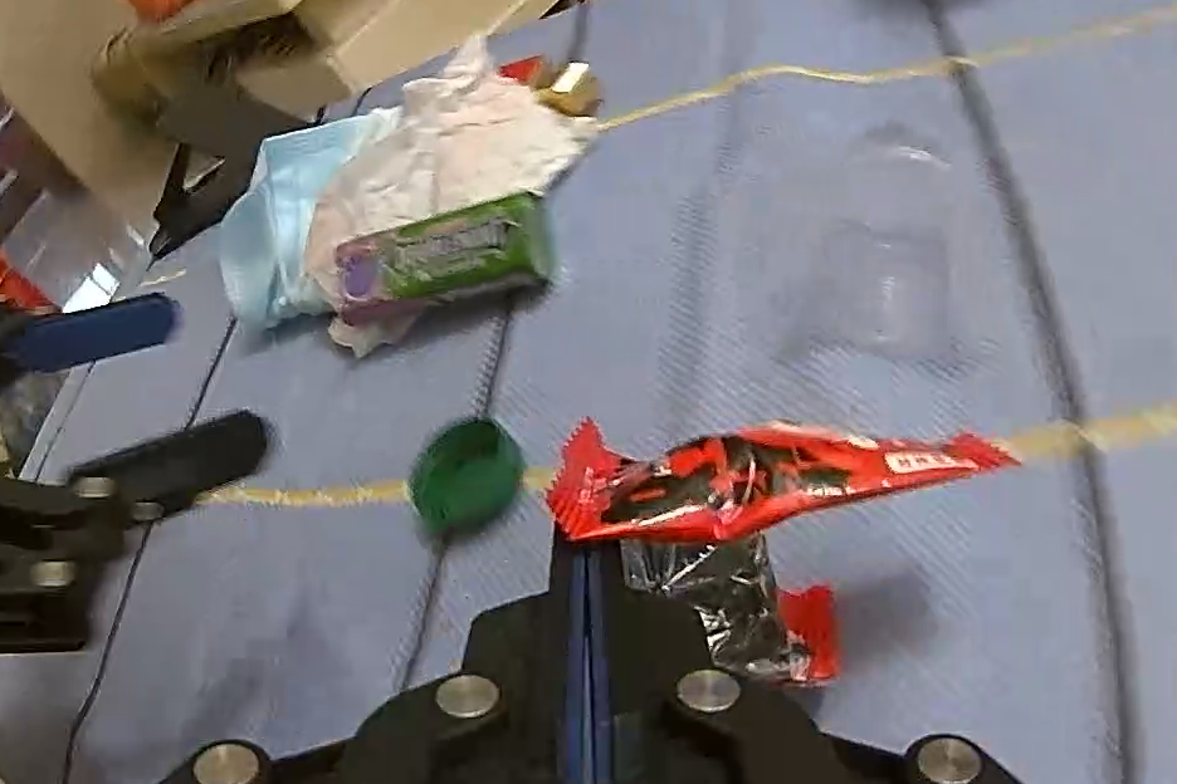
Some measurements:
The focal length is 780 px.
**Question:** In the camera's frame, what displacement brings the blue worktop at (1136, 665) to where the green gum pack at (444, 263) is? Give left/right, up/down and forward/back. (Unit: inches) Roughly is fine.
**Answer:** Left 6 in, up 4 in, forward 6 in.

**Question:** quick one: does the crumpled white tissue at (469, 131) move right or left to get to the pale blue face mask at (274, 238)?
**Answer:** Left.

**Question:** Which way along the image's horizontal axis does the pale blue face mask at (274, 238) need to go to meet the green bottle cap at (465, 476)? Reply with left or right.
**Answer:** Right.

